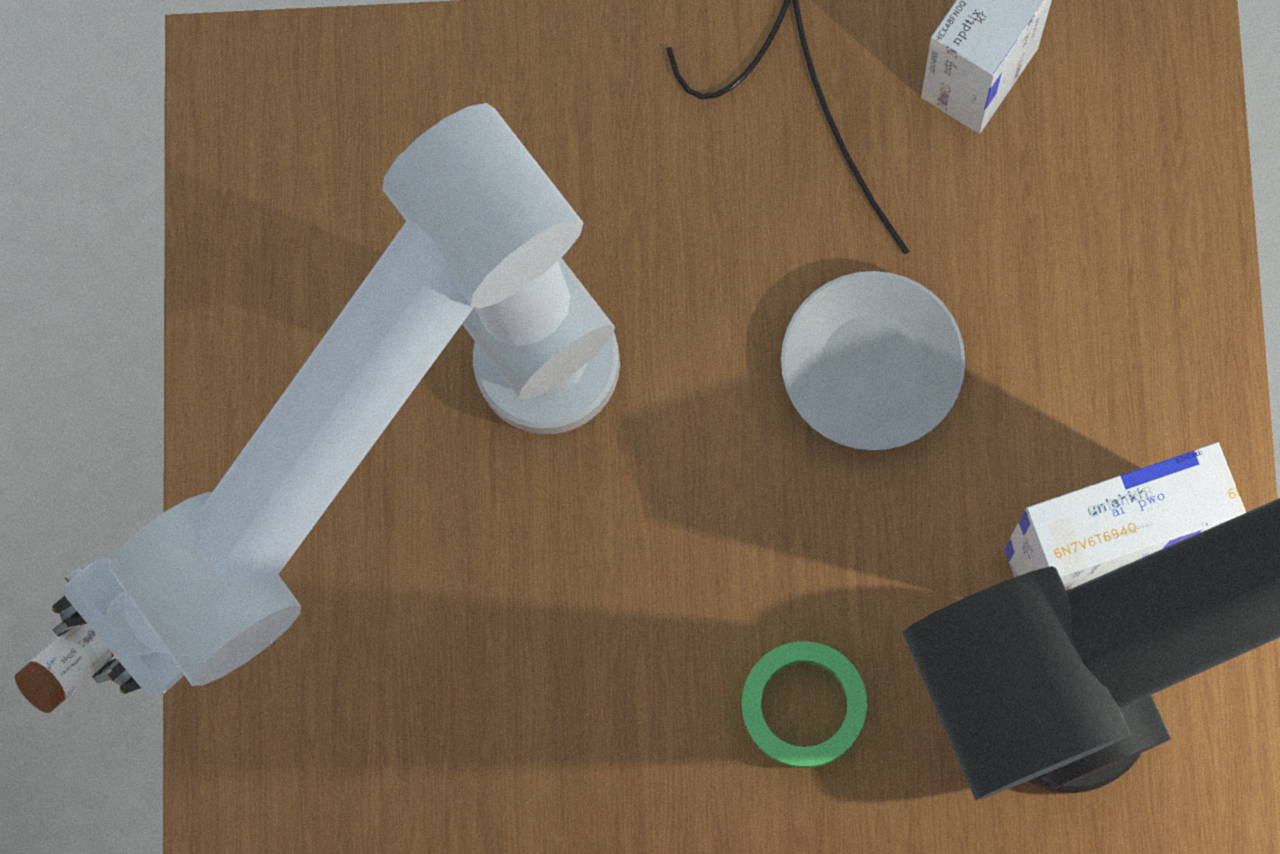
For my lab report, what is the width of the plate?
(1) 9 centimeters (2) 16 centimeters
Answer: (2)
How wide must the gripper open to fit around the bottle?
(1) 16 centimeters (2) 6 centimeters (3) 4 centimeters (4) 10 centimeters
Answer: (3)
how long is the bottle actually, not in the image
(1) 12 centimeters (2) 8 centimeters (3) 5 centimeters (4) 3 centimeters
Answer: (2)
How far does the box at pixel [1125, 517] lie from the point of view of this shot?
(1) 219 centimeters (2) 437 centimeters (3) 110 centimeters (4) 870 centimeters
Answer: (1)
